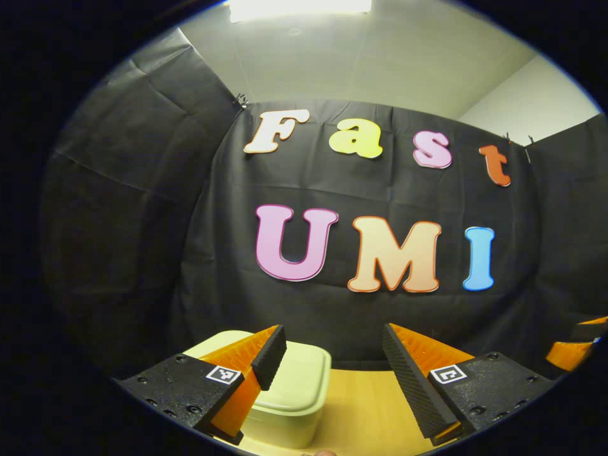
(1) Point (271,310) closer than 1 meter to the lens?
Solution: yes
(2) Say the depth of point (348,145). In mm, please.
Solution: 723 millimeters
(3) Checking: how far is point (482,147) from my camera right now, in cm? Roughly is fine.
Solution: 58 centimeters
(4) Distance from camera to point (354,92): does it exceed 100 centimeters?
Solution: yes
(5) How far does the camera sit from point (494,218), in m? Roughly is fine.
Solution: 0.52 meters
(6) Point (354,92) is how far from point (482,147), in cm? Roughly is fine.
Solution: 145 centimeters
